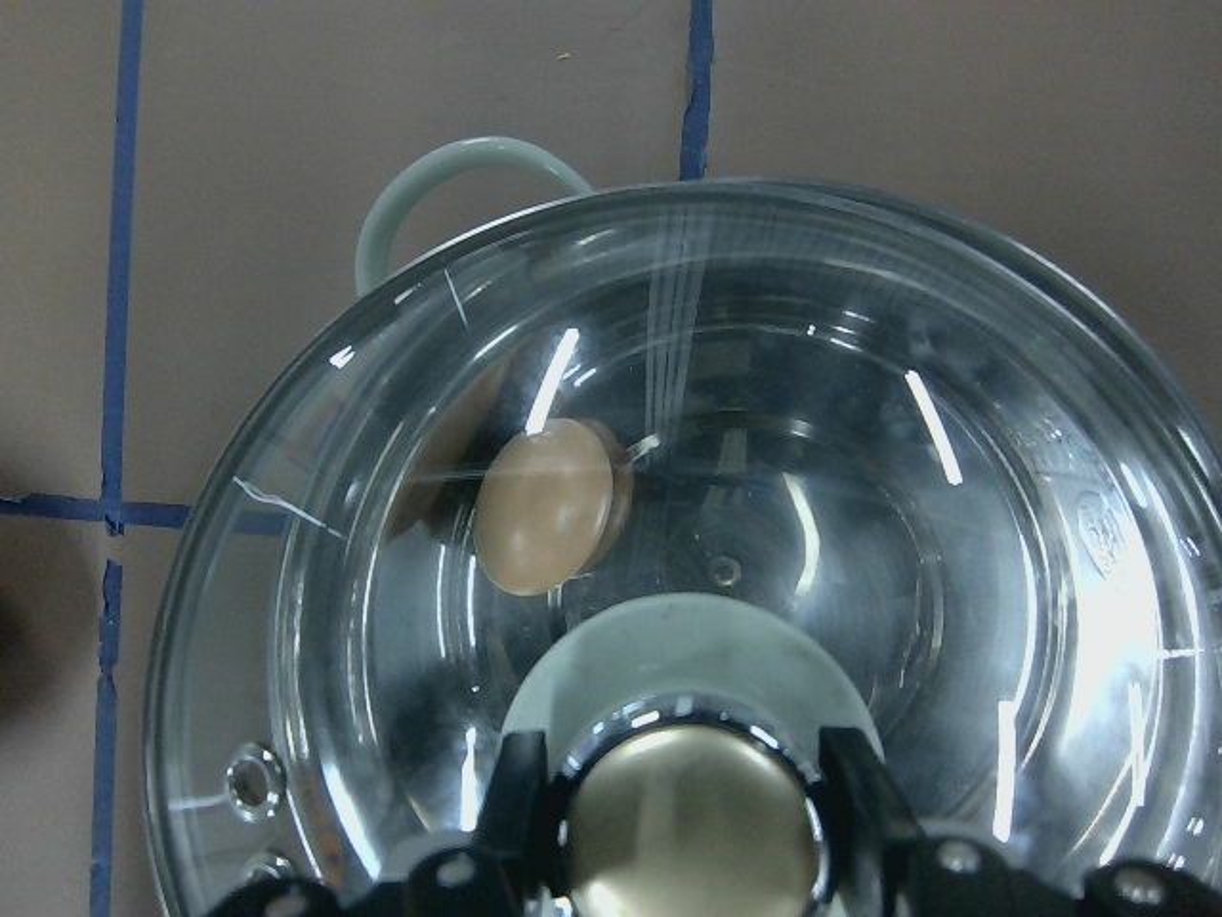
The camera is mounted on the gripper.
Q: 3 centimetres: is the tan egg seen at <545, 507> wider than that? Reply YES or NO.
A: YES.
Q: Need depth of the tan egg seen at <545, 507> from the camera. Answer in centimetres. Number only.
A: 28.3
